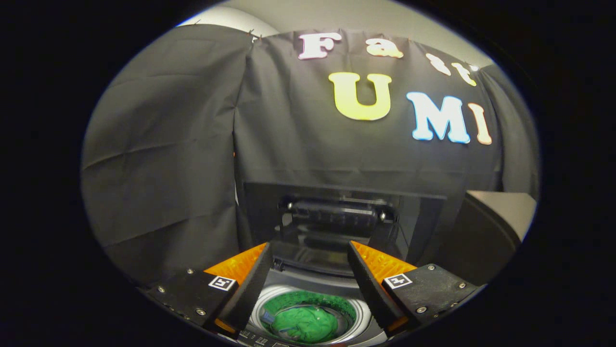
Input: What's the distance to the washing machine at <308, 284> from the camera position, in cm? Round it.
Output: 27
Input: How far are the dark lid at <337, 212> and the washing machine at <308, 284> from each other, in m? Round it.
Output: 0.21
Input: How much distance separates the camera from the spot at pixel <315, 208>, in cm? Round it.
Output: 24
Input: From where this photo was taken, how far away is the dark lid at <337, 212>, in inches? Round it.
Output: 9
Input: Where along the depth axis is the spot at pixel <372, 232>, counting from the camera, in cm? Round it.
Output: 23
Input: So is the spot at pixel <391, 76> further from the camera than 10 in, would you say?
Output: yes
